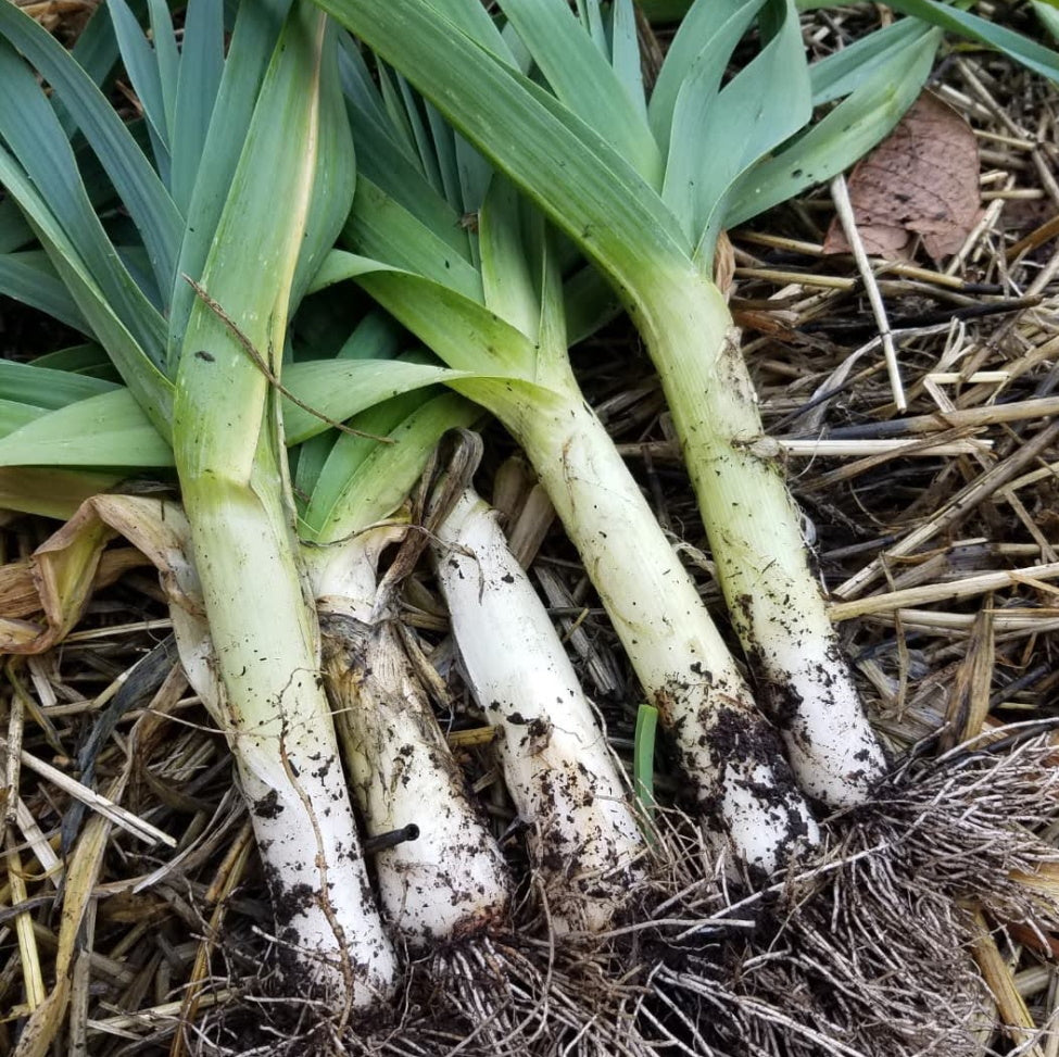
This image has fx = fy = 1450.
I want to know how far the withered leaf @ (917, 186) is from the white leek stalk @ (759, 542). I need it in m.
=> 0.168 meters
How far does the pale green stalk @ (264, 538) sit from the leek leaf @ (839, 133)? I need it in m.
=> 0.258 meters
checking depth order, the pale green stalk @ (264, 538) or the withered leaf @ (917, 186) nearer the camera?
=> The pale green stalk
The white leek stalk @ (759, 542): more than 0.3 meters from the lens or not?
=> Yes
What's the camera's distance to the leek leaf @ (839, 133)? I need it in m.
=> 0.529 meters
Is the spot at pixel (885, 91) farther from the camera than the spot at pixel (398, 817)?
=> Yes
